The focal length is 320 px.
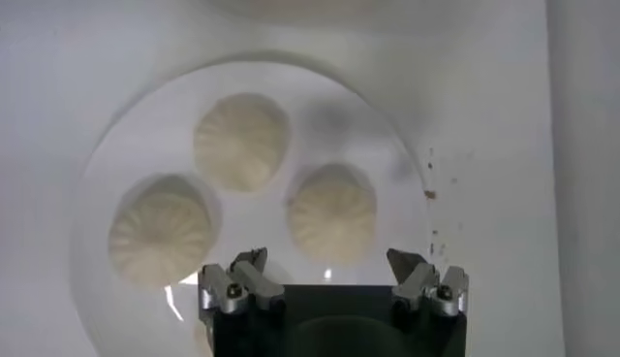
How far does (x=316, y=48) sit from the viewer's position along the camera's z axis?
32.2 centimetres

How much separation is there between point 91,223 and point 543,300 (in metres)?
0.45

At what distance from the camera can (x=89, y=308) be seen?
266 millimetres

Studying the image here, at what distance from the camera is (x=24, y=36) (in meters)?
0.29

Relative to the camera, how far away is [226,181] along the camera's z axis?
27.8cm

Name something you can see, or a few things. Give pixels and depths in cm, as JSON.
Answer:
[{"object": "plate", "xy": [126, 146], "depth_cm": 27.3}, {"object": "buns", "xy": [332, 213], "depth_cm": 30.9}]

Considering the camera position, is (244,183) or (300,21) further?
(300,21)

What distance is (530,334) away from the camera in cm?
33.5

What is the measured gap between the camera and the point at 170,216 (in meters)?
0.26

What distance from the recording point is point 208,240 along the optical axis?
0.28m

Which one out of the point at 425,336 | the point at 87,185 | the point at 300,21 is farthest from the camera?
the point at 300,21

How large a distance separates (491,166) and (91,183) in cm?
38.8

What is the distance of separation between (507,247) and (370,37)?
0.27 metres

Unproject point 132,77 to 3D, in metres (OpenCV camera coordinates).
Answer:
(-0.171, -0.097, 0.297)

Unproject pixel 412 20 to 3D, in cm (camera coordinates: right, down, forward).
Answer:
(10.6, -17.0, 33.9)

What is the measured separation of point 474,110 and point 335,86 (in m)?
0.16

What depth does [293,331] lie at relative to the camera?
0.429ft

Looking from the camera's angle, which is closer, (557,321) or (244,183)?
(244,183)
